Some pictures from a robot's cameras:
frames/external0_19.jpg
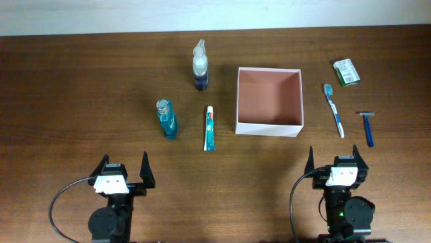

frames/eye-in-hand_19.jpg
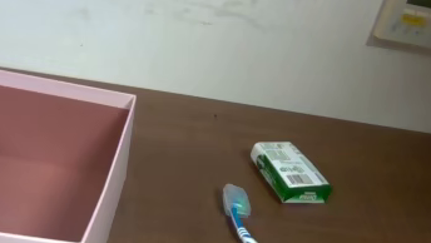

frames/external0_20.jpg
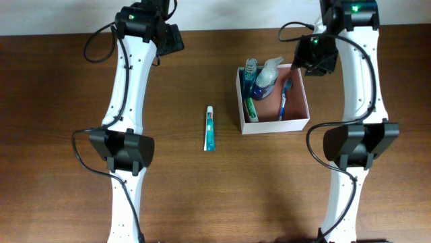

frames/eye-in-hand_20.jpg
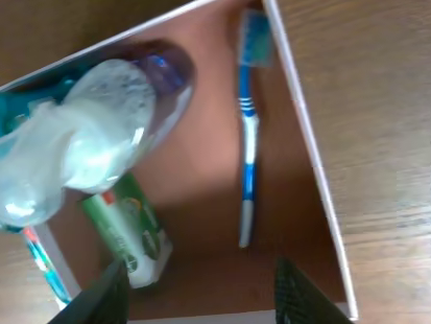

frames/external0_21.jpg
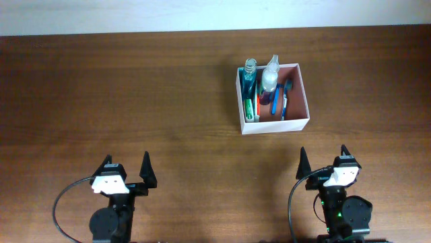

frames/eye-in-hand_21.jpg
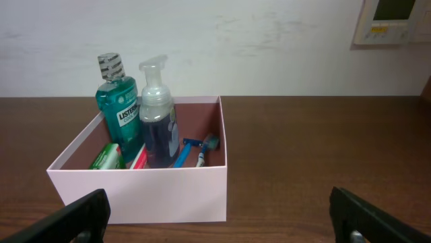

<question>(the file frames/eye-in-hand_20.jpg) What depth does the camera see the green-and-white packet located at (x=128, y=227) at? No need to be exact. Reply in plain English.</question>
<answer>10 inches.</answer>
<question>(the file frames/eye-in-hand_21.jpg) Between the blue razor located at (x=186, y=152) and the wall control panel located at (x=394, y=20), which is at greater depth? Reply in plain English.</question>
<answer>Farther: the wall control panel</answer>
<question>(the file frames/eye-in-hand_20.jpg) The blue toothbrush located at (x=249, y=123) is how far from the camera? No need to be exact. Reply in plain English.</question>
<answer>Roughly 10 inches from the viewpoint.</answer>
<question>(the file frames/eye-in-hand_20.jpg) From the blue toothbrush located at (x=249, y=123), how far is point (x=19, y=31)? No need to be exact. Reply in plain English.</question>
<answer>~8 inches</answer>
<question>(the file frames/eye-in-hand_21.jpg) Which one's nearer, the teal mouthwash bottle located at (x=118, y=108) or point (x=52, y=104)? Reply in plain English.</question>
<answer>The teal mouthwash bottle located at (x=118, y=108) sits closer.</answer>
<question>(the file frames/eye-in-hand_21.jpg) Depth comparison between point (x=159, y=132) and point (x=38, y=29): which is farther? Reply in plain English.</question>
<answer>Point (x=38, y=29).</answer>
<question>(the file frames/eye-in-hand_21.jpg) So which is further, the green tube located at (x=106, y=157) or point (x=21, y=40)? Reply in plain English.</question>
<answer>Point (x=21, y=40) sits farther back.</answer>
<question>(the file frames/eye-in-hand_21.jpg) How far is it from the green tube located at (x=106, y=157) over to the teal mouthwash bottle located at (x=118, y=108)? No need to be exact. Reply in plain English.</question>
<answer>I'd say 3 inches.</answer>
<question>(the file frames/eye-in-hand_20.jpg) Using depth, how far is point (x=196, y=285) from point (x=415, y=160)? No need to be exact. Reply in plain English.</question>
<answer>My estimate is 7 inches.</answer>
